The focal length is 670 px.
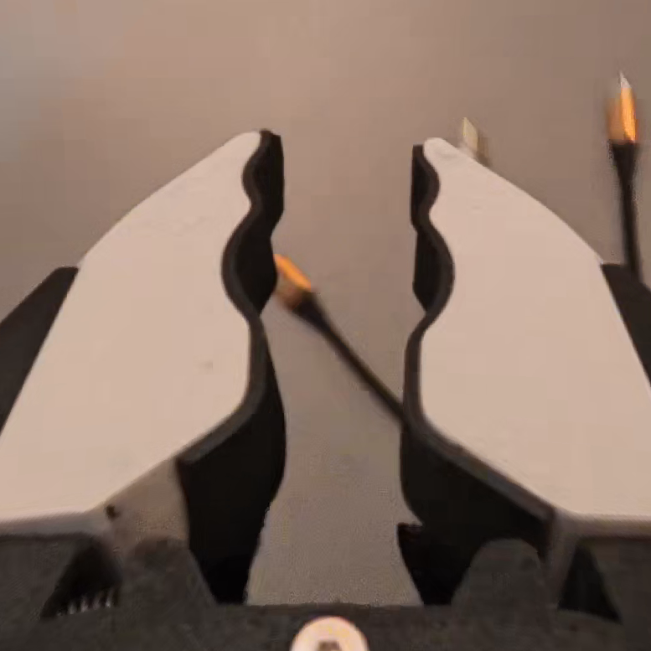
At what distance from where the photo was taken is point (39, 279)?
283 mm

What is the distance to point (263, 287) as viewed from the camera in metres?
0.109

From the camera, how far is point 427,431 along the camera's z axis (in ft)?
0.244

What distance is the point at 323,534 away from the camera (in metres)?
0.259

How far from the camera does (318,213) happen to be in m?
0.277

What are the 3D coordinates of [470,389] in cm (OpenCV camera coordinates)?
(1.6, 0.6, 7.8)

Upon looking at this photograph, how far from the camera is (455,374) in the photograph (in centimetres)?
8.0

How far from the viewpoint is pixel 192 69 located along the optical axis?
29.2 centimetres

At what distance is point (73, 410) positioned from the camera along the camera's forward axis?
0.256ft

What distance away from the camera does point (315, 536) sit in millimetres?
259
